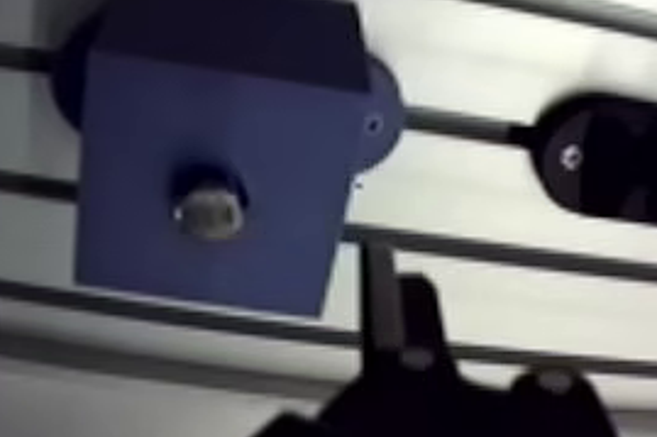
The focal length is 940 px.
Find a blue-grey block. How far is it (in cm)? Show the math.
Location: (228, 64)
Endpoints: (82, 125), (358, 164)
Span in pixels = √((358 − 82)² + (164 − 125)²) = 279 px
Physical span ≈ 7.4 cm
Depth = focal length × physical span ÷ span in pixels = 940 × 7.4 ÷ 279 = 24.9 cm
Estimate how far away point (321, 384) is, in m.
0.380
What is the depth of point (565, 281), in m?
0.360
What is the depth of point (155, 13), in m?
0.262
